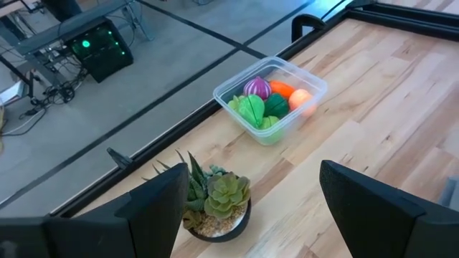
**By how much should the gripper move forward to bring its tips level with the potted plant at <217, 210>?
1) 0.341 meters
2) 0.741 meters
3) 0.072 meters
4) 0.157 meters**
4

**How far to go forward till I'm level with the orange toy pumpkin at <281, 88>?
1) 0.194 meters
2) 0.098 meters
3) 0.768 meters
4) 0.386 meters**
4

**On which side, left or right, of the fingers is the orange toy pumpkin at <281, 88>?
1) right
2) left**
1

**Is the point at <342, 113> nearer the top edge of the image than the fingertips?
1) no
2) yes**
2

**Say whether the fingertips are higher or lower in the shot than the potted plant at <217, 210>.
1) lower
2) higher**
2

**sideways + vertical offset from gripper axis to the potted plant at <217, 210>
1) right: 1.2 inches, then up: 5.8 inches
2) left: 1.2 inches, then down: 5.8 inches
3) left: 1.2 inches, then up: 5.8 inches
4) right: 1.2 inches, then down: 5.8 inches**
2

